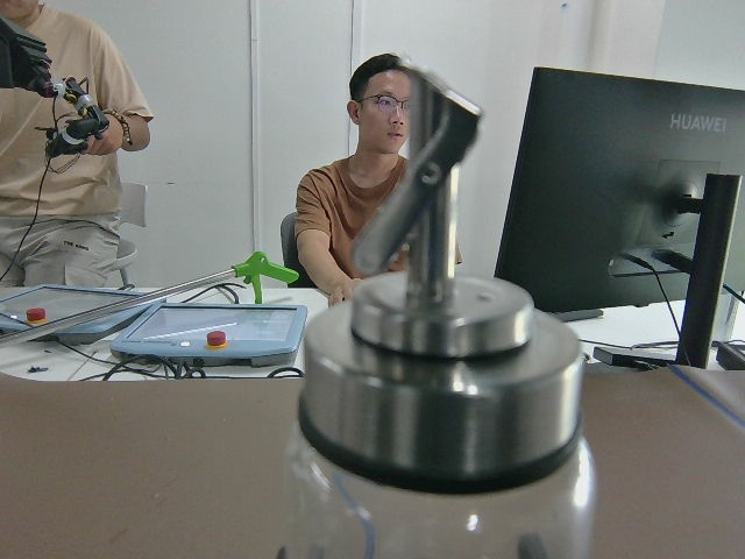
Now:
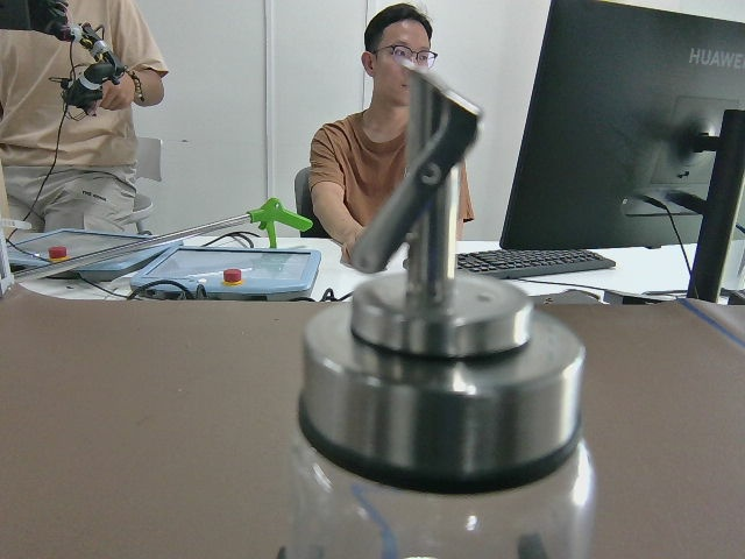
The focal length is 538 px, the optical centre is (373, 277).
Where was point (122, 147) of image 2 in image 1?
[106, 195]
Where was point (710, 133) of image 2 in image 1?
[693, 195]
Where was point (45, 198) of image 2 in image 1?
[27, 249]
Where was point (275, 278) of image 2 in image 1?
[260, 339]
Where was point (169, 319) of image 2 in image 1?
[147, 404]
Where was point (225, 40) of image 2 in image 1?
[211, 84]
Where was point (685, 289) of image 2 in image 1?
[674, 342]
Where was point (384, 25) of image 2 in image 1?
[369, 74]
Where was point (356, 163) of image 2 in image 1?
[343, 209]
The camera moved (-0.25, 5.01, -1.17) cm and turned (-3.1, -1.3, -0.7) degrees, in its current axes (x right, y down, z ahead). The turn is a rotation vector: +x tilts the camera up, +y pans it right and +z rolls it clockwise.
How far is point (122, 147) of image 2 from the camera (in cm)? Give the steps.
Same point in image 1: (106, 195)
Lens distortion: small
With the camera's turn undone = (106, 195) rotated by (3.1, 1.3, 0.7) degrees = (120, 163)
Disparity in y = 163 - 147 = 16 px
Pixels from centre = 163 - 277 = -114 px
Depth = (focal length * move down - pixels from centre * move ahead) / disparity = (538 * 5.01 - (-114) * (-1.17)) / 16 = (2695.38 - 133.38) / 16 = 2562 / 16 = 160.1 cm
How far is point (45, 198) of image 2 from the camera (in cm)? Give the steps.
Same point in image 1: (27, 249)
Lens distortion: small
With the camera's turn undone = (27, 249) rotated by (3.1, 1.3, 0.7) degrees = (43, 216)
Disparity in y = 216 - 198 = 18 px
Pixels from centre = 216 - 277 = -61 px
Depth = (focal length * move down - pixels from centre * move ahead) / disparity = (538 * 5.01 - (-61) * (-1.17)) / 18 = (2695.38 - 71.37) / 18 = 2624.01 / 18 = 145.8 cm
